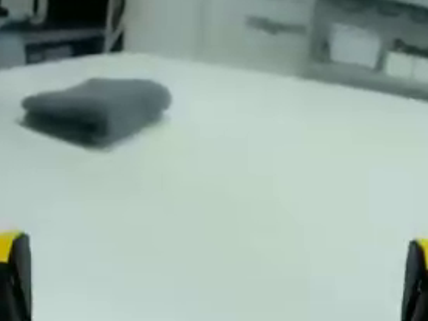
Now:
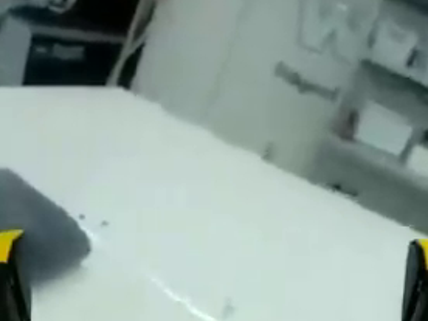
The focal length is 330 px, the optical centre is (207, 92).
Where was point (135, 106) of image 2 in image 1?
[147, 58]
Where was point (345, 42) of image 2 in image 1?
out of view
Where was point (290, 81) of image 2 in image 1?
[261, 27]
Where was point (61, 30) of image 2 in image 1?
[49, 34]
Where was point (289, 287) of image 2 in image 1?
[303, 114]
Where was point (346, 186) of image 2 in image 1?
hidden
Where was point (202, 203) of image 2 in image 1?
[225, 89]
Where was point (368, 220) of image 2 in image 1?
[351, 91]
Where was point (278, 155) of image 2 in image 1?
hidden
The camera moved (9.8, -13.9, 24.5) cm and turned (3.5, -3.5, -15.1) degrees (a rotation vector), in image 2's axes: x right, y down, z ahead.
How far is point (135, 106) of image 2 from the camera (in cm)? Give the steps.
In image 1: (147, 58)
Lens distortion: small
With the camera's turn undone = (147, 58) rotated by (-3.5, 3.5, 15.1) degrees = (176, 67)
Disparity in x = 176 - 135 = 41 px
Pixels from centre = 176 - 207 = -31 px
Depth = (focal length * move right - pixels from centre * move ahead) / disparity = (330 * 9.8 - (-31) * 24.5) / 41 = (3234 - (-759.5)) / 41 = 3993.5 / 41 = 97.4 cm
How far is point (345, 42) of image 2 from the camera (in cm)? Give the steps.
In image 1: out of view, so can't triangulate
Depth by eye ≈ 235.4 cm
